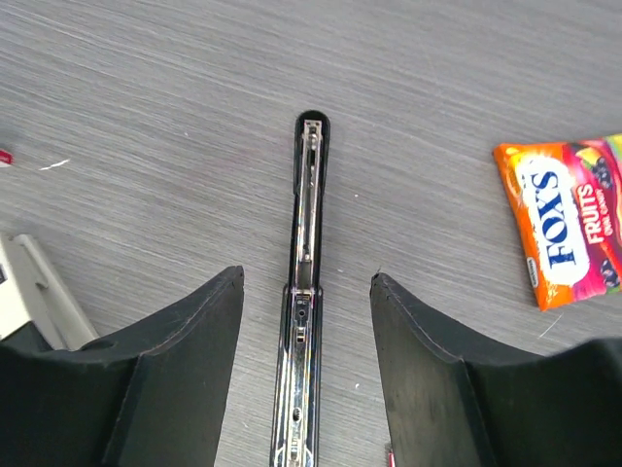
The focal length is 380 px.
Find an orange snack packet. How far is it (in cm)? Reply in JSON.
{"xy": [562, 185], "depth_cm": 29.4}
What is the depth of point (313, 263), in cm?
28.9
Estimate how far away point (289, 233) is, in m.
0.315
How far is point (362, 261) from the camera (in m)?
0.312
